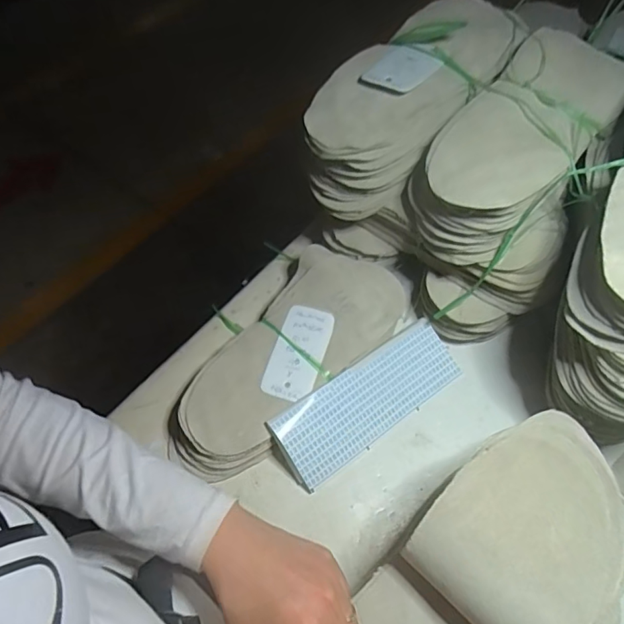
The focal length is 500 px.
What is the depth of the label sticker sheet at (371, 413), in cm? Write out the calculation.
Edges: (285, 460), (447, 348)
True size ≈ 19.7 cm
Size in the image = sqrt((447 - 285)^2 + (460 - 348)^2) = 197 px
Depth = focal length * true size / size in the image = 500 * 19.7 / 197 = 50.0 cm
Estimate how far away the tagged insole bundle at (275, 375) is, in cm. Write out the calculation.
Edges: (181, 461), (380, 264)
True size ≈ 28.6 cm
Size in the image = sqrt((380 - 181)^2 + (461 - 264)^2) = 280 px
Depth = focal length * true size / size in the image = 500 * 28.6 / 280 = 51.1 cm
